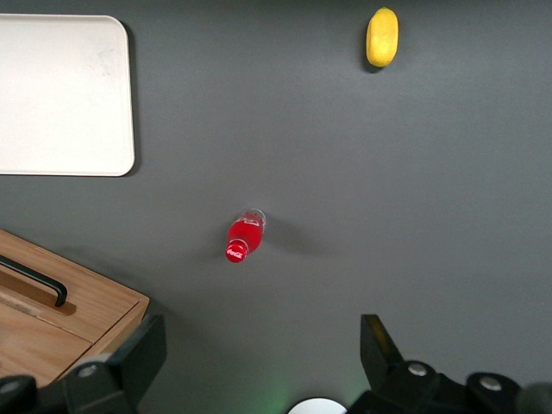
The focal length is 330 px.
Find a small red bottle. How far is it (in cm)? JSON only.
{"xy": [244, 237], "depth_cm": 47.5}
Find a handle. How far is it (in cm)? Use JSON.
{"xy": [6, 262], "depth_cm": 53.5}
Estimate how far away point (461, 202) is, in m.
0.61
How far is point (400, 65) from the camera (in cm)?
56.3
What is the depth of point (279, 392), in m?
0.68
